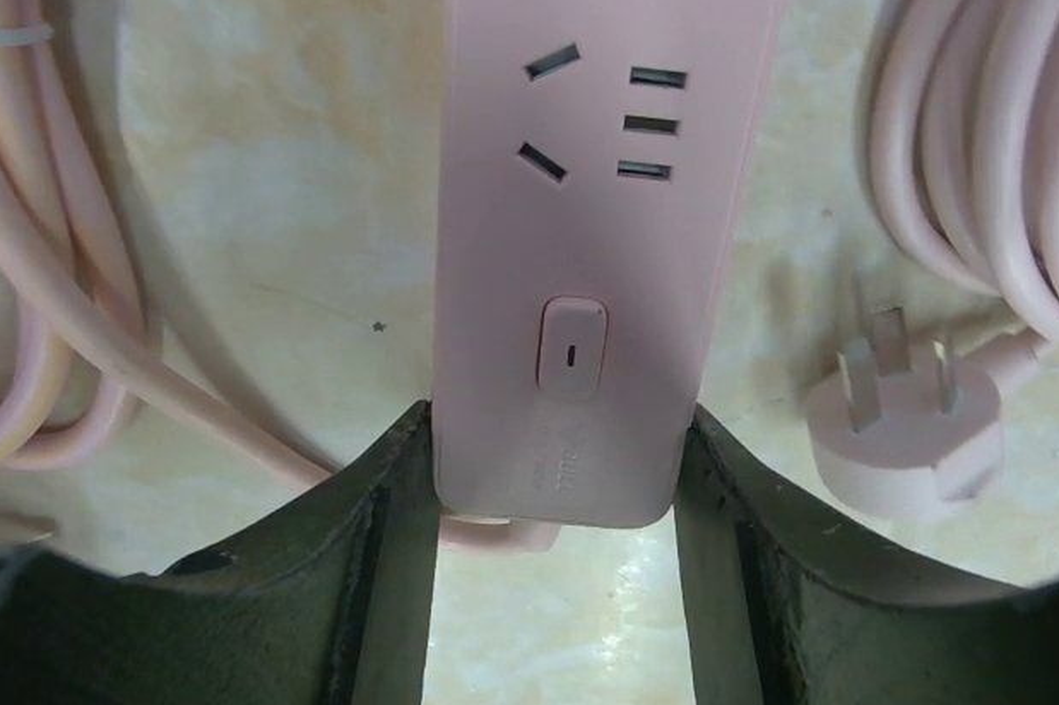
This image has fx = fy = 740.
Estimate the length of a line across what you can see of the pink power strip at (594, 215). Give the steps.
Physical size ≈ 4.1 cm
Opposite edges: (440, 210), (733, 220)
Size in pixels = √((733 − 440)² + (220 − 210)²) = 293 px
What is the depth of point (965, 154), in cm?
12.9
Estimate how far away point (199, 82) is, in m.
0.119
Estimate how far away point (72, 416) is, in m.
0.144
